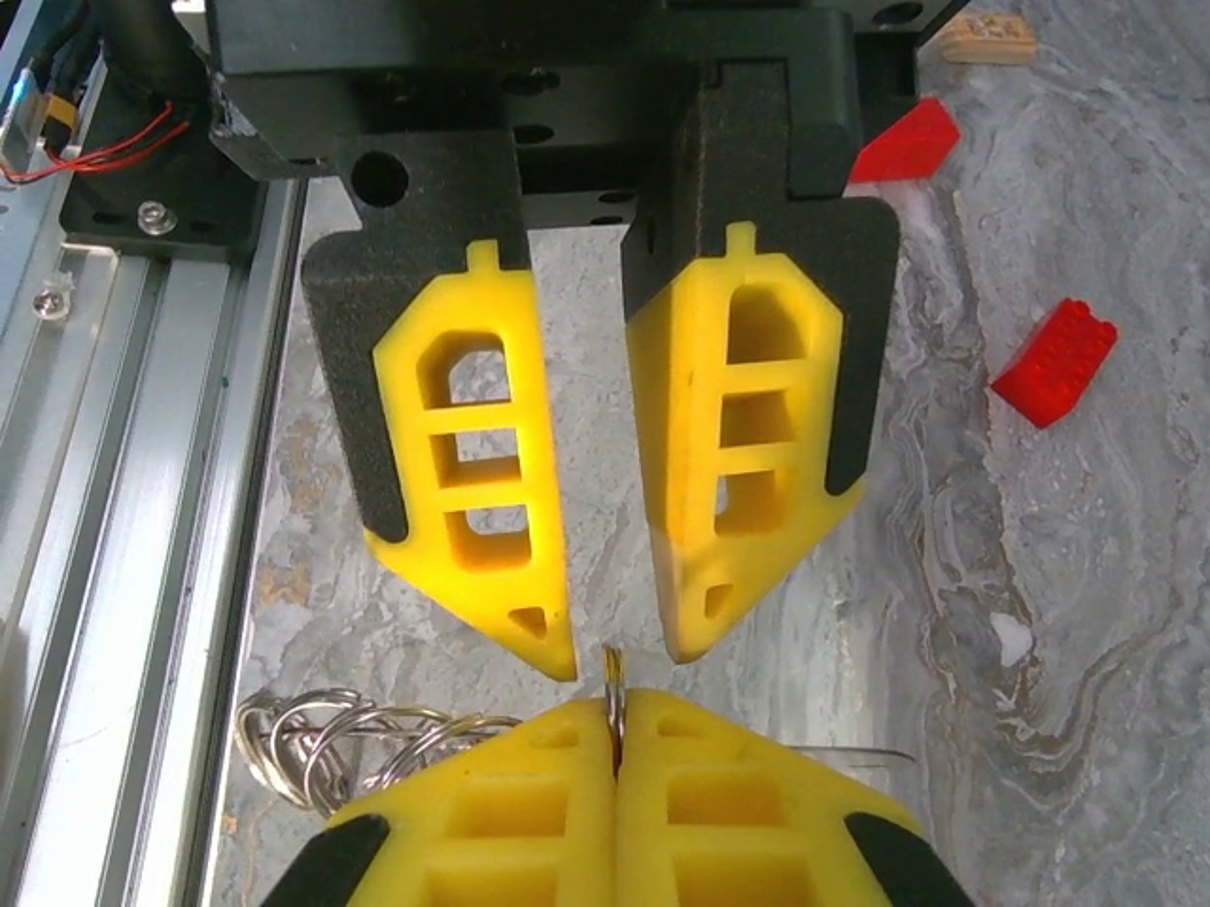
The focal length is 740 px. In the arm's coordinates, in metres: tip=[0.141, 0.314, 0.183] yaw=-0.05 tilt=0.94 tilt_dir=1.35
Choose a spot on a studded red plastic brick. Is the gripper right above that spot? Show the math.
Studded red plastic brick: pixel (1044, 382)
Spot straight below the gripper: (499, 797)
Gap right in the picture ≈ 0.237 m
Gap up in the picture ≈ 0.170 m
Picture right, in the arm's axes = (cos(yaw), sin(yaw)) = (cos(-0.05), sin(-0.05)) = (0.999, -0.050)
Picture up, in the arm's axes = (-sin(yaw), cos(yaw)) = (0.050, 0.999)
Move = gap right × picture right + gap up × picture up = 0.237 × (0.999, -0.050) + 0.170 × (0.050, 0.999) = (0.245, 0.158) m
Target = tip + move = (0.141, 0.314) + (0.245, 0.158) = (0.386, 0.472) m
Length of the move = √(0.245² + 0.158²) = 0.292 m
Lined up (within 0.02 m)? 0.292 ≥ 0.02, so no
